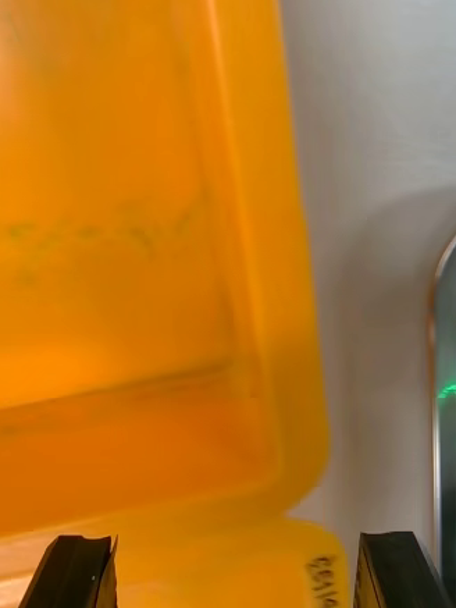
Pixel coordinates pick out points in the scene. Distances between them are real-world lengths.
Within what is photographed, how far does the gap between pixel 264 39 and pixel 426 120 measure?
0.101 meters

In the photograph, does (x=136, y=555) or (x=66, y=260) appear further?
(x=66, y=260)

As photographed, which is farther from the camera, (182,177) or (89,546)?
(182,177)

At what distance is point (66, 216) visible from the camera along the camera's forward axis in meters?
0.192

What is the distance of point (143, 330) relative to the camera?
0.695 feet

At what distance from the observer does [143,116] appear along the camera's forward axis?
18.2 centimetres

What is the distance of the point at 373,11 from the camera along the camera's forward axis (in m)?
0.177

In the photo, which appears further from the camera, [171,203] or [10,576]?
[171,203]

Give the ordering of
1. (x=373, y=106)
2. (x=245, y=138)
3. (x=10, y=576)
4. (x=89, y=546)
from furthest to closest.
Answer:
1. (x=373, y=106)
2. (x=10, y=576)
3. (x=245, y=138)
4. (x=89, y=546)

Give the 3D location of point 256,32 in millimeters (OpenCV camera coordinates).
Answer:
(6, -58, 115)

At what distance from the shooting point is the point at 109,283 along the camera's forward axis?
0.203 meters

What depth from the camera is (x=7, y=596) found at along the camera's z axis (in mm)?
170

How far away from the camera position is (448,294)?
18.5cm

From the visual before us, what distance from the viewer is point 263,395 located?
153mm

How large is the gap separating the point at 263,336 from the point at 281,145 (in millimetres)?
49

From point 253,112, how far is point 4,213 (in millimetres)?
107

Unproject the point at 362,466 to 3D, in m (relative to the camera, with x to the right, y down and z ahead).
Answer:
(0.062, 0.075, 0.252)

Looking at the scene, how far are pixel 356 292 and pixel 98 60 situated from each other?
4.96 inches

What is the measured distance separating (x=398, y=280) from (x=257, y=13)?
0.131 metres

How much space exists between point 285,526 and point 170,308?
88mm

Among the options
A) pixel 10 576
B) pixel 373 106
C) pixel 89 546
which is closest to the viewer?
pixel 89 546

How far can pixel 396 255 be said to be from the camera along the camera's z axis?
21.3cm

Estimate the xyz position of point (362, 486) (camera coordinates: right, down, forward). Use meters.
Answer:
(0.063, 0.086, 0.256)
